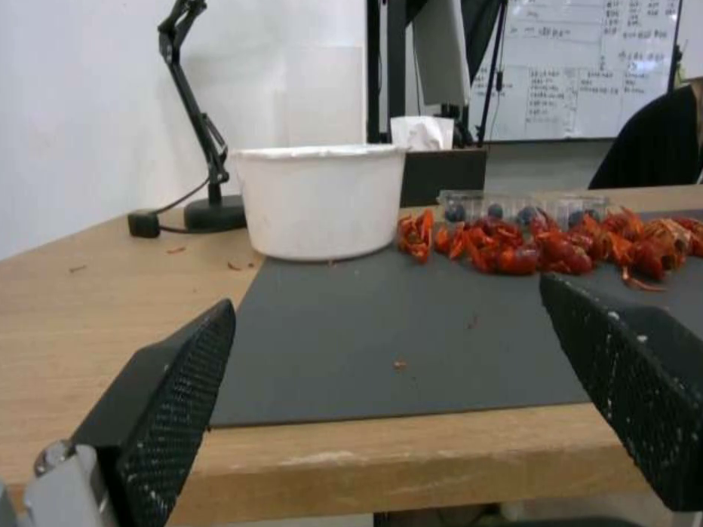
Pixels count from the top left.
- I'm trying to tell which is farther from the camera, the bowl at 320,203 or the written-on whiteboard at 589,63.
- The written-on whiteboard is the more distant one.
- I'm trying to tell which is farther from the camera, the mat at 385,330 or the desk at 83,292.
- The desk is the more distant one.
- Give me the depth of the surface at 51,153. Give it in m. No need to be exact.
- The depth is 0.75 m.
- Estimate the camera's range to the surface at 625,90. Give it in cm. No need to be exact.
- Roughly 252 cm.
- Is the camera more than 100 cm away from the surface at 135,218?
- no
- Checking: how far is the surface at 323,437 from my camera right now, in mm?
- Estimated at 175 mm.
